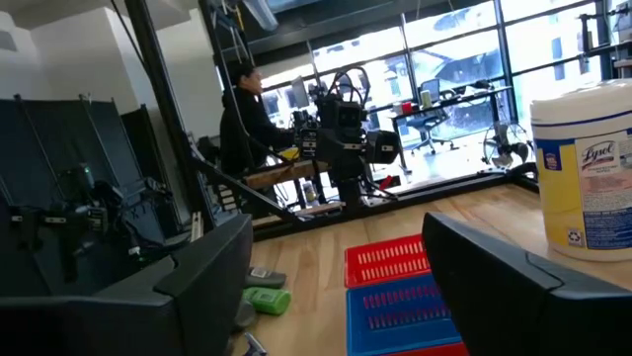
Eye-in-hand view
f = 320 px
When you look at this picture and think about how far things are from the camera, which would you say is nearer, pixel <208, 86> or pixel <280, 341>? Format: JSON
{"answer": "pixel <280, 341>"}
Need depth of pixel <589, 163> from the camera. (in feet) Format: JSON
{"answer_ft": 1.2}
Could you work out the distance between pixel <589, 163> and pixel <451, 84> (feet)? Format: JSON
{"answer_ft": 14.3}
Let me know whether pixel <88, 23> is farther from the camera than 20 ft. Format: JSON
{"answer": false}
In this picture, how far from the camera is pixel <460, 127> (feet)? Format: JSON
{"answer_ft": 14.1}
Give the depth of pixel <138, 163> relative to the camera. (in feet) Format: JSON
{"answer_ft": 11.0}
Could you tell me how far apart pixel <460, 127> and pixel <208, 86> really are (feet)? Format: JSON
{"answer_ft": 10.7}
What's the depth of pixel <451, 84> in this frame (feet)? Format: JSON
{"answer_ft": 14.0}
